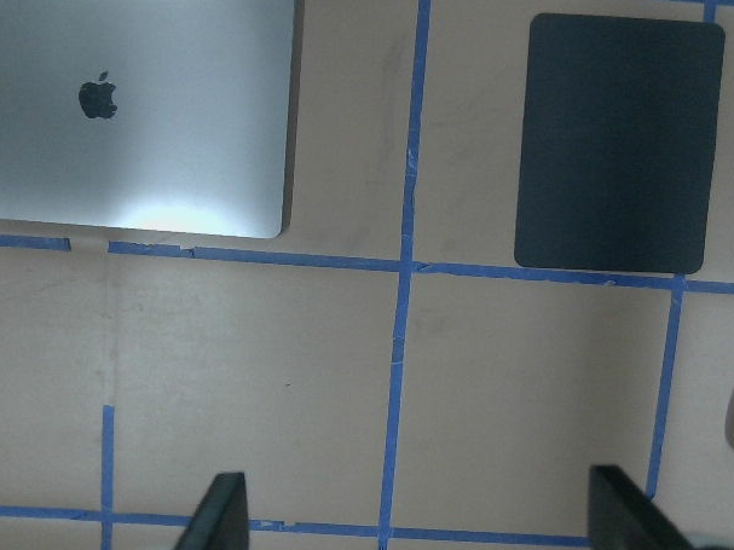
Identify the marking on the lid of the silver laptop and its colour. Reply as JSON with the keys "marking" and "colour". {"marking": "apple logo with a bite taken out", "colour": "black"}
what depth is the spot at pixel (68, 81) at I'd say 45.1 cm.
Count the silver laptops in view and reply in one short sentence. There is one silver laptop.
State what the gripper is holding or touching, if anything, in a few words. Nothing visible
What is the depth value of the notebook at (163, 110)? 45.6 cm from the camera.
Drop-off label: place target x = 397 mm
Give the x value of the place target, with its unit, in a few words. 397 mm
